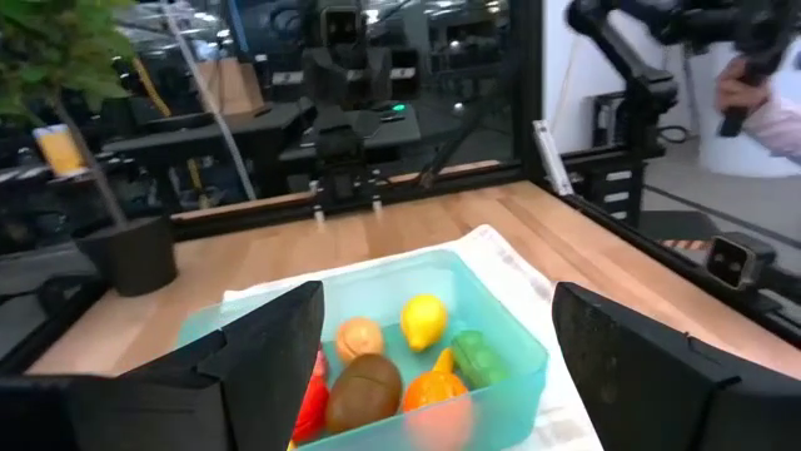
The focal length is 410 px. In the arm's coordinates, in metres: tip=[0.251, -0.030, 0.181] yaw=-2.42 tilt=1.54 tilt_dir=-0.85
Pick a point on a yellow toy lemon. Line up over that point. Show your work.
Yellow toy lemon: at (423, 315)
Going straight down, the gripper lands: below the image
Gap right in the image ~ -0.013 m
Gap up in the image ~ 0.219 m
Image right, in the arm's axes = (cos(yaw), sin(yaw)) = (cos(-2.42), sin(-2.42)) = (-0.751, -0.661)
Image up, in the arm's axes = (-sin(yaw), cos(yaw)) = (0.661, -0.751)
Move = gap right * image right + gap up * image up = -0.013 * (-0.751, -0.661) + 0.219 * (0.661, -0.751) = (0.155, -0.156) m
Goal = tip + move = (0.251, -0.030) + (0.155, -0.156) = (0.406, -0.186) m
Distance to move = sqrt(0.155**2 + (-0.156)**2) = 0.220 m
Lined up before moving (within 0.02 m)? 0.220 >= 0.02, so no
